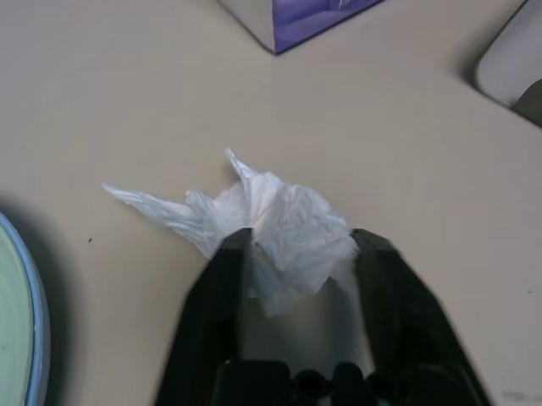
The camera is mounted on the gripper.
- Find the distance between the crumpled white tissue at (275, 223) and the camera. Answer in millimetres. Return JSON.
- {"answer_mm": 126}
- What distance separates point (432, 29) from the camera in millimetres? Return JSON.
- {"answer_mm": 193}
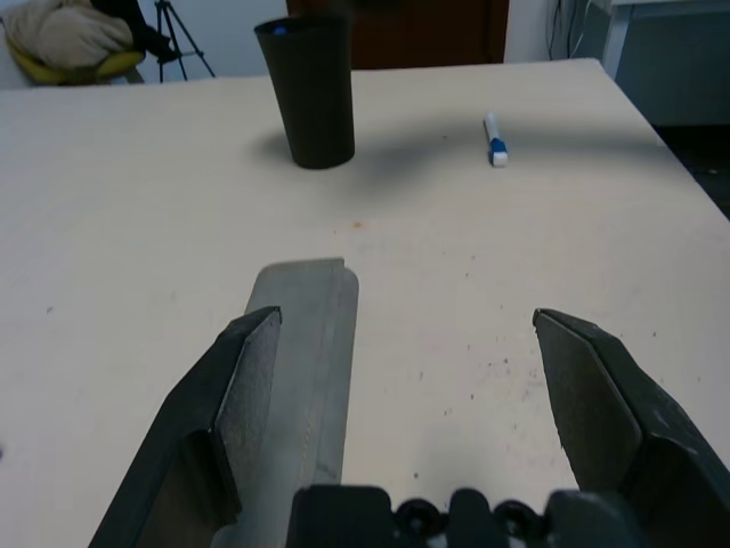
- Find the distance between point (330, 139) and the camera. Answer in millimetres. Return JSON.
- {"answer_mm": 380}
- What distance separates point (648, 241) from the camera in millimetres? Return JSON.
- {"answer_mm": 273}
